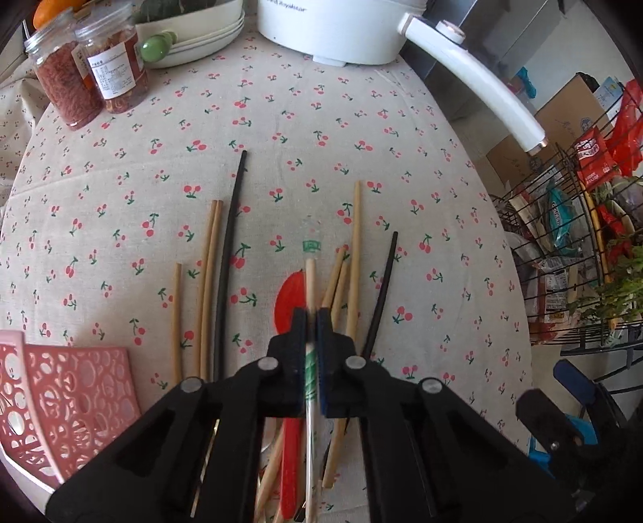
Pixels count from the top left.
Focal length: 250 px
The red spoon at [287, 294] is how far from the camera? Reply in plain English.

Roughly 15.5 centimeters from the viewpoint.

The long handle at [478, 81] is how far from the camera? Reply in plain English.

Roughly 16.7 centimeters from the viewpoint.

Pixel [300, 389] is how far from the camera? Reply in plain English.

Roughly 7.2 centimeters from the viewpoint.

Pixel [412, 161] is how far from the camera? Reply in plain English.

Roughly 22.2 centimeters from the viewpoint.

